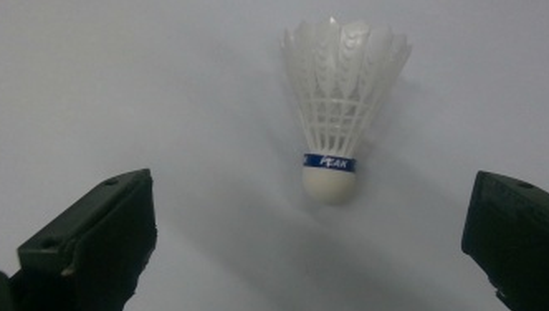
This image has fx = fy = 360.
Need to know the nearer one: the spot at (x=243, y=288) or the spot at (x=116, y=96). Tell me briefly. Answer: I'd say the spot at (x=243, y=288).
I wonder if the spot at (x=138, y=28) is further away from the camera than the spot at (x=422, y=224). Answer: yes
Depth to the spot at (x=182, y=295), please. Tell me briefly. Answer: It's roughly 173 mm from the lens.
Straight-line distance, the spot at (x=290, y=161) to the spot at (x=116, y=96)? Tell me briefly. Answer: My estimate is 105 mm.
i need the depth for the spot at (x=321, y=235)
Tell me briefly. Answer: The spot at (x=321, y=235) sits about 182 mm away.
